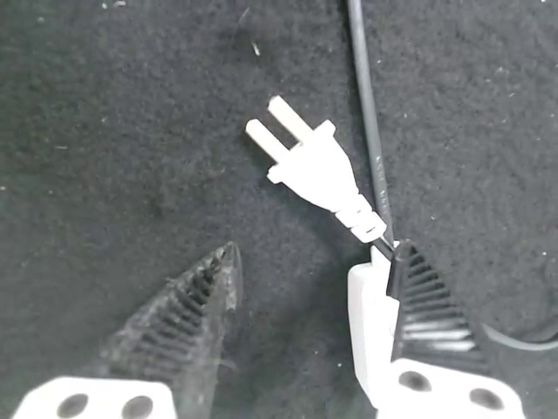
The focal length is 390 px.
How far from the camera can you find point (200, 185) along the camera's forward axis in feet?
0.417

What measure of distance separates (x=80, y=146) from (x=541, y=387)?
209 millimetres

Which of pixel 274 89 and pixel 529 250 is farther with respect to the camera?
pixel 529 250

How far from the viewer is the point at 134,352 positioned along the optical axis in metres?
0.084

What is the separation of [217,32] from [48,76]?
0.163ft

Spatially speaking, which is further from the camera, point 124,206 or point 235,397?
point 235,397

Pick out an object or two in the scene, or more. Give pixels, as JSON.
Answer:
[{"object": "cord", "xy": [365, 87]}]

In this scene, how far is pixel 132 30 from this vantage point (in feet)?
0.375

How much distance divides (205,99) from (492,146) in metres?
0.103

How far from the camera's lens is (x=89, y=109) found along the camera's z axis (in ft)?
0.382

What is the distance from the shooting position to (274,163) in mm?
130

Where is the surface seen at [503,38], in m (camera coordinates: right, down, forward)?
(0.078, -0.056, 0.135)

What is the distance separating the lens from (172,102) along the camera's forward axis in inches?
4.73

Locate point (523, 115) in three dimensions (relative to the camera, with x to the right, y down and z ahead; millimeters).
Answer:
(90, -32, 143)

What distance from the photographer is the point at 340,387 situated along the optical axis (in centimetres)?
15.3

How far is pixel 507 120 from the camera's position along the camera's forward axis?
142mm

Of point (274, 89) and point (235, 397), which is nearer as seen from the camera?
point (274, 89)
